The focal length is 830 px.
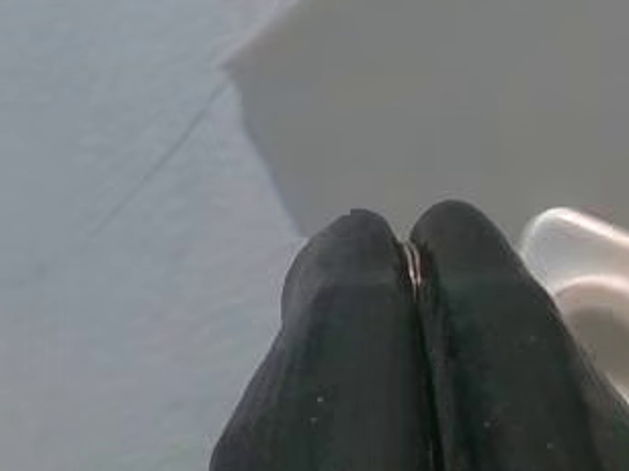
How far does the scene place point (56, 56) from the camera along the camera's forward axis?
23.2cm

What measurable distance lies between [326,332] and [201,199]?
0.427 feet

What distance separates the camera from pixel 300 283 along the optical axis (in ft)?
0.267

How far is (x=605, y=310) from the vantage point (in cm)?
11.9

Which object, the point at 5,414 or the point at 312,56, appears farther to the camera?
the point at 5,414

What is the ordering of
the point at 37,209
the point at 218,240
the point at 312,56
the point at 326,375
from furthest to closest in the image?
the point at 37,209 > the point at 218,240 > the point at 312,56 > the point at 326,375

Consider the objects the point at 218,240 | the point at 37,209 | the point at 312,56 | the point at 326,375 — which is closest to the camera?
the point at 326,375

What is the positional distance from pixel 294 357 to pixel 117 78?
0.520 feet

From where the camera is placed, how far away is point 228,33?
0.183 m

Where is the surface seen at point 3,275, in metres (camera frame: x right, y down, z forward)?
(-0.097, 0.012, 0.263)

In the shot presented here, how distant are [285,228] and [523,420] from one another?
4.71 inches

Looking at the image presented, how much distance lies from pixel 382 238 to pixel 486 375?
0.081ft

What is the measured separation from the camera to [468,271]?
0.079 metres

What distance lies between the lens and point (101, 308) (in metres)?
0.229

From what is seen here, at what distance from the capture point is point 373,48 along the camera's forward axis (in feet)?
0.503

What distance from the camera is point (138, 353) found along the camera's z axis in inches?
8.68

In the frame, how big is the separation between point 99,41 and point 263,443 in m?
0.176

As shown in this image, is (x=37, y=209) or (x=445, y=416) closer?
(x=445, y=416)

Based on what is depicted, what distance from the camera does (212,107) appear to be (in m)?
0.190

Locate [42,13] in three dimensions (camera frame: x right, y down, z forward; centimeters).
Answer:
(-7.7, -6.3, 23.5)

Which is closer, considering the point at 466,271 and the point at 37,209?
the point at 466,271

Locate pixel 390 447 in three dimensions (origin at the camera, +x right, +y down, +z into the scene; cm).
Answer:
(0.6, 1.5, 6.1)
